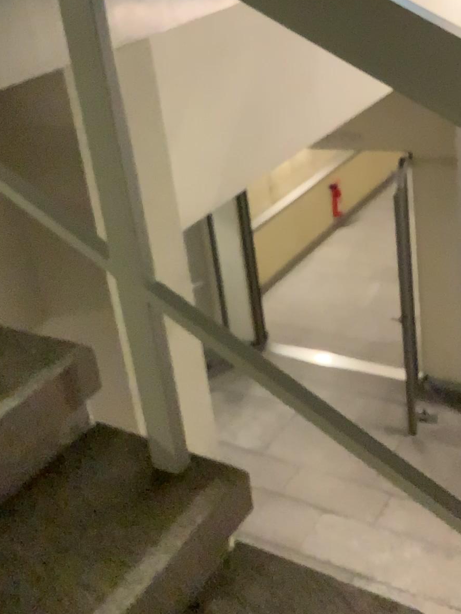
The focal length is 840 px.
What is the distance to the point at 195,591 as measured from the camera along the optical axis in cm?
130

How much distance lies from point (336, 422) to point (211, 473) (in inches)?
12.8

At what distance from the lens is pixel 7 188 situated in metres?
1.35

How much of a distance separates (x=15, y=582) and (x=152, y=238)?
1610 millimetres

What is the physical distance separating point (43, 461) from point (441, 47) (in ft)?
3.10

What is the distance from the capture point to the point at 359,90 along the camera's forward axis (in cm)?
415

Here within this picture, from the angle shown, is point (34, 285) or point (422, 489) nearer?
point (422, 489)

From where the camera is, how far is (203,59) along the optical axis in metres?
3.14

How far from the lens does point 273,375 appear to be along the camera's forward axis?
119 cm

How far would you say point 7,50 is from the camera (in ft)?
6.40

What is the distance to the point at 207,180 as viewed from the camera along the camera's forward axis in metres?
3.20

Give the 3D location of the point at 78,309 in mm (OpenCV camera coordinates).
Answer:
(-468, 7, 2573)

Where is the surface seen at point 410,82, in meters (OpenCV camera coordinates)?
(0.19, -0.23, 0.87)

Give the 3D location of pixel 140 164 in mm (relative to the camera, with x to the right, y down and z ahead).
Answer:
(-276, -438, 2551)

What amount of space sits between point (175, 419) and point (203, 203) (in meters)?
1.94

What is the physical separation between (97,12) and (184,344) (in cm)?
50

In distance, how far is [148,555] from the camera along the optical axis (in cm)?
121

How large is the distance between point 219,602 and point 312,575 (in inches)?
6.4

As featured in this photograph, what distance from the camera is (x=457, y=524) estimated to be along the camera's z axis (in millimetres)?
1113
